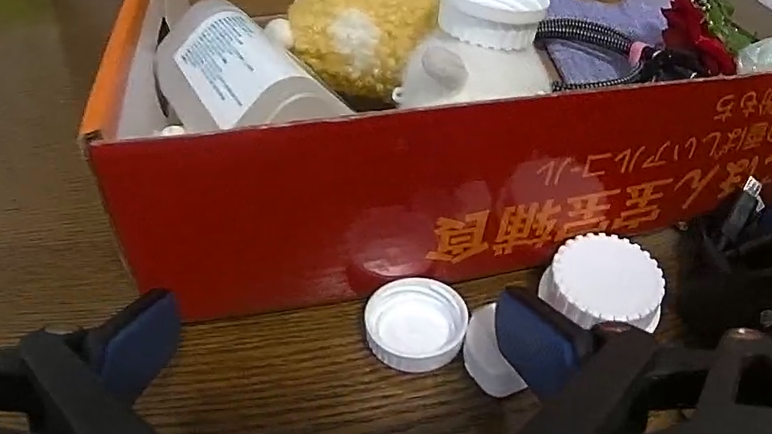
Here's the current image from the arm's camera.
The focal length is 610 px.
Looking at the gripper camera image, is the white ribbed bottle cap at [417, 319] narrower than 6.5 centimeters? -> Yep
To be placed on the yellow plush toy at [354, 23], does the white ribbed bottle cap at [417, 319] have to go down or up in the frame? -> Up
